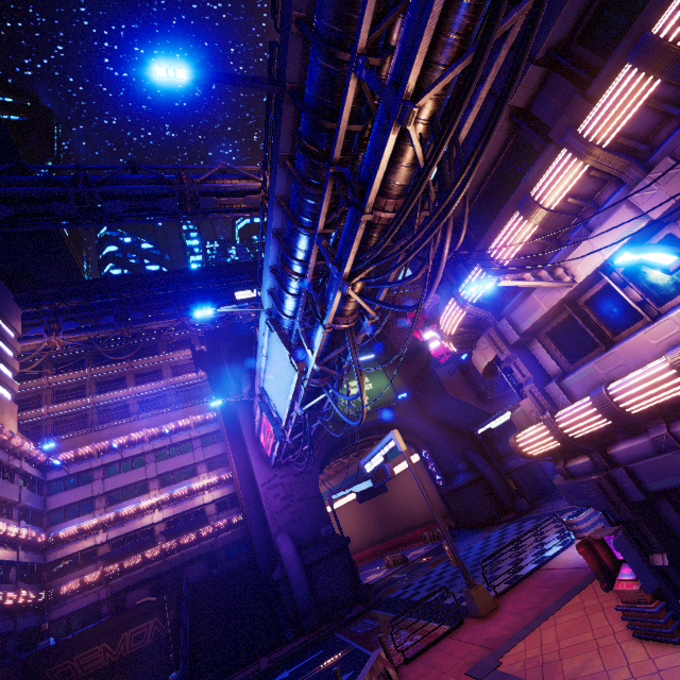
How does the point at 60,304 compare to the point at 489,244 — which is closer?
the point at 489,244

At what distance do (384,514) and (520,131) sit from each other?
4613 centimetres

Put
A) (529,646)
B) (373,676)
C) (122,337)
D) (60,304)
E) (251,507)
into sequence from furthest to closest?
(122,337)
(60,304)
(251,507)
(373,676)
(529,646)

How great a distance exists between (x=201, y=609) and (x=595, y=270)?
111 ft

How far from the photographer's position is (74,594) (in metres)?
31.2

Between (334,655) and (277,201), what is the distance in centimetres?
2066

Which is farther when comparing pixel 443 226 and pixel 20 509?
pixel 20 509

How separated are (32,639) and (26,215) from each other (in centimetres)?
3459

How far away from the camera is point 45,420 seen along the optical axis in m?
44.8

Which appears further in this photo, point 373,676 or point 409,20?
point 373,676

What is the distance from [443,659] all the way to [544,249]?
41.7 feet

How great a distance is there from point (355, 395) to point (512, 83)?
37.1 ft

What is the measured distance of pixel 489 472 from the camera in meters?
31.2

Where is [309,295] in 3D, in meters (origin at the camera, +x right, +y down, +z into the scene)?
(-1.22, -1.78, 13.70)

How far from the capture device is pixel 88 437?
3903 cm

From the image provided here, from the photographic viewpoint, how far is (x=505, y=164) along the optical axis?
1022 centimetres

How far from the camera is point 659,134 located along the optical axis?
6871 millimetres

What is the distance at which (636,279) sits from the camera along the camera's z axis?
7.91m

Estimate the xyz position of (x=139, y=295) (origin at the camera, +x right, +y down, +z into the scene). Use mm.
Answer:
(-30392, -6691, 51594)

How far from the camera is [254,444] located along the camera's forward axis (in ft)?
96.1

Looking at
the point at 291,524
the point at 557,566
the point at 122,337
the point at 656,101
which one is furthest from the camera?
the point at 122,337

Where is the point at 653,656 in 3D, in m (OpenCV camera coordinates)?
(6.26, 6.30, 6.78)

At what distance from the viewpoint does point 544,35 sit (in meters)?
7.95
